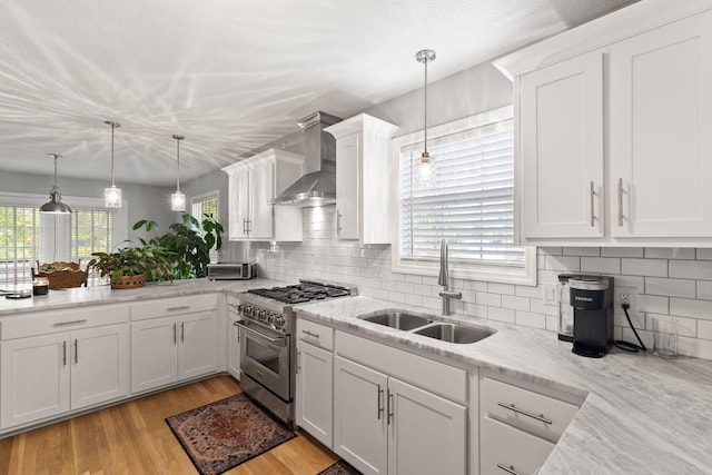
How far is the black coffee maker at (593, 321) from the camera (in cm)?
153.9
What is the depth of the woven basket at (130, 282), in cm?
337.7
